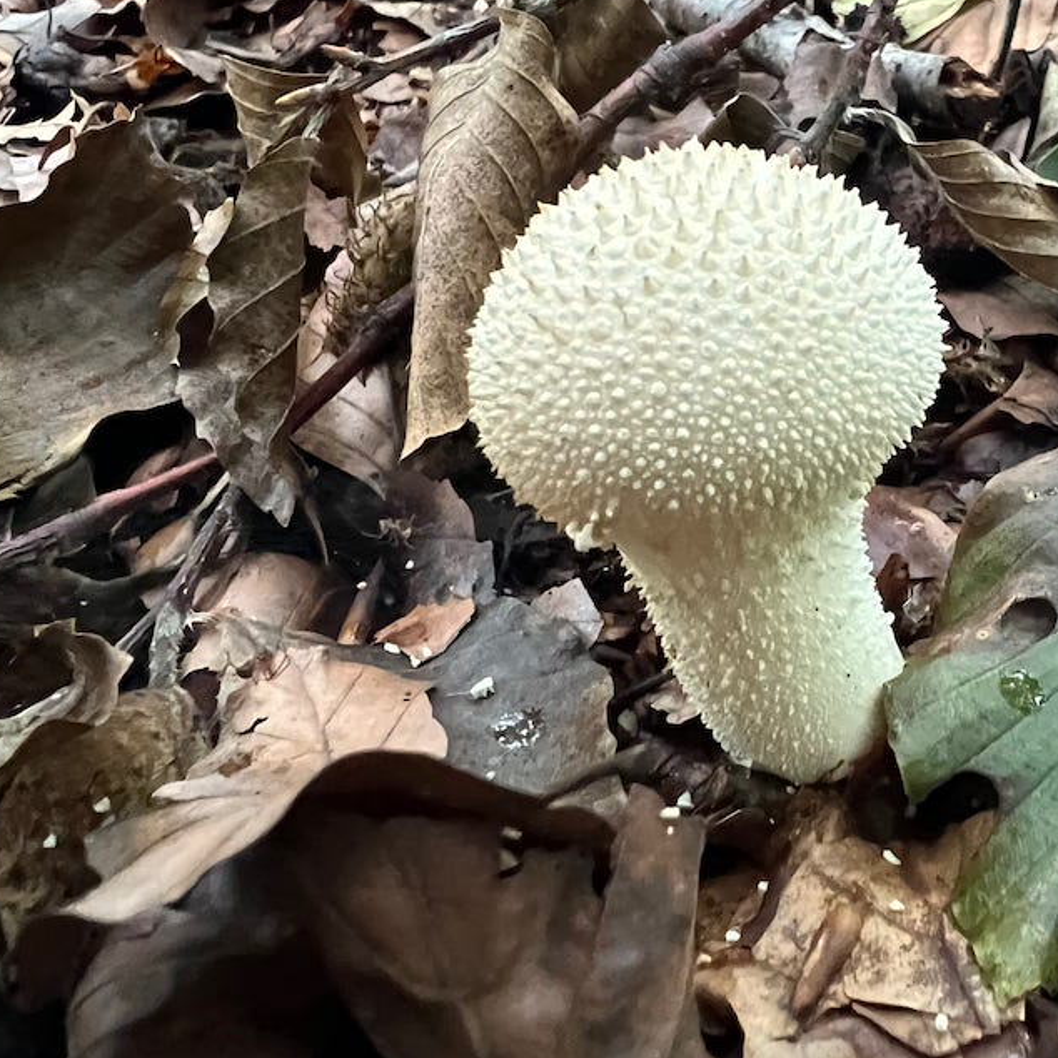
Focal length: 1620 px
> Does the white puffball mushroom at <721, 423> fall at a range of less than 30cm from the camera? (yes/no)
Yes.
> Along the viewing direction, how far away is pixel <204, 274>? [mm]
I'd estimate 206mm.
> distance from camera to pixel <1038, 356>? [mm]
Approximately 221mm.
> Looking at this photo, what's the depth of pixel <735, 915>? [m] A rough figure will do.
0.17m.
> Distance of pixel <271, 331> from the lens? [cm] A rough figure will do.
Its depth is about 20cm.
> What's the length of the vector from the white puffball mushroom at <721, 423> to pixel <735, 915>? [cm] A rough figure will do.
Around 6cm.
